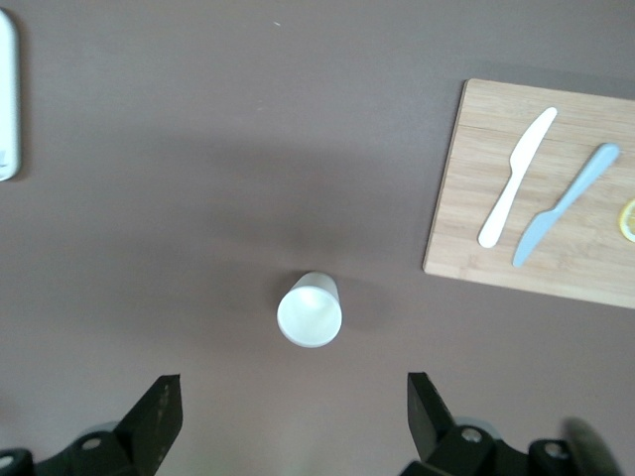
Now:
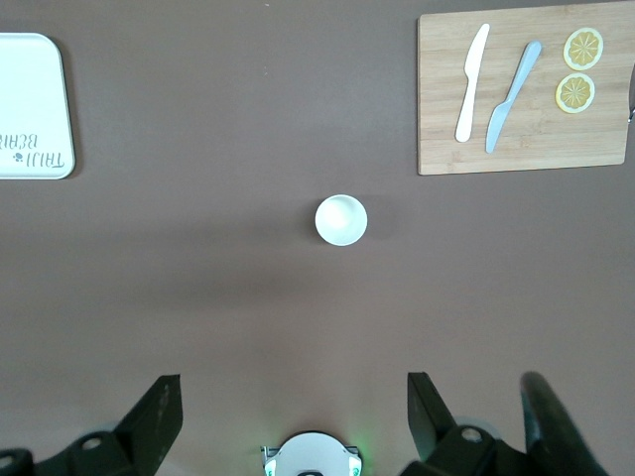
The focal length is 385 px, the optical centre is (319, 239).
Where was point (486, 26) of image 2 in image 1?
[552, 110]
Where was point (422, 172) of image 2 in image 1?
[426, 269]
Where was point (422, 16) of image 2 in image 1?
[471, 80]
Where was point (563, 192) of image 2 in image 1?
[596, 331]
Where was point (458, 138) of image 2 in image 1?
[481, 240]
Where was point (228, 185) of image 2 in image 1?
[192, 231]
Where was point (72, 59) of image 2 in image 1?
[31, 41]
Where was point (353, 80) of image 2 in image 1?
[366, 141]
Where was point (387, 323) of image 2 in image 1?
[347, 423]
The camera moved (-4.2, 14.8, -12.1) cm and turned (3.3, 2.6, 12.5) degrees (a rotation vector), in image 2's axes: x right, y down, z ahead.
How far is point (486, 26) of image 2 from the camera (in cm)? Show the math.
In image 1: (552, 110)
Lens distortion: small
With the camera's turn undone = (552, 110) rotated by (-3.3, -2.6, -12.5) degrees = (495, 94)
Shift in y = 94 − 26 = 68 px
Pixels from centre = 94 − 239 = -145 px
Depth = (focal length × move down − pixels from centre × move ahead) ÷ shift = (385 × 14.8 − (-145) × (-12.1)) ÷ 68 = (5698 − 1754.5) ÷ 68 = 3943.5 ÷ 68 = 58.0 cm
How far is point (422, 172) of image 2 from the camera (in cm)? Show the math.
In image 1: (426, 269)
Lens distortion: small
With the camera's turn undone = (426, 269) rotated by (-3.3, -2.6, -12.5) degrees = (414, 269)
Shift in y = 269 − 172 = 97 px
Pixels from centre = 269 − 239 = 30 px
Depth = (focal length × move down − pixels from centre × move ahead) ÷ shift = (385 × 14.8 − 30 × (-12.1)) ÷ 97 = (5698 − (-363)) ÷ 97 = 6061 ÷ 97 = 62.5 cm
